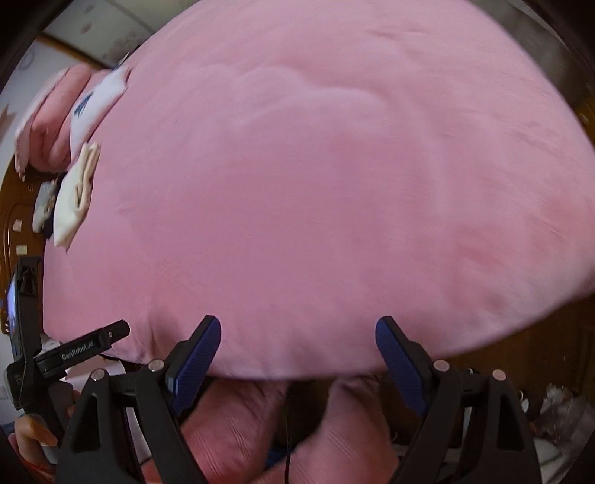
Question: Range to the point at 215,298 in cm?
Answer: Approximately 22.0 centimetres

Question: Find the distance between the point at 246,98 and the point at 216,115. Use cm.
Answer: Approximately 4.1 centimetres

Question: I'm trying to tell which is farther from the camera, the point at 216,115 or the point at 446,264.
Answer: The point at 216,115

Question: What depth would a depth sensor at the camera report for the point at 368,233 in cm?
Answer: Approximately 17.5 centimetres

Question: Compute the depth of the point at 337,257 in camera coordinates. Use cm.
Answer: Approximately 18.2 centimetres

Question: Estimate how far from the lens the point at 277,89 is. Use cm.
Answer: Approximately 19.4 centimetres

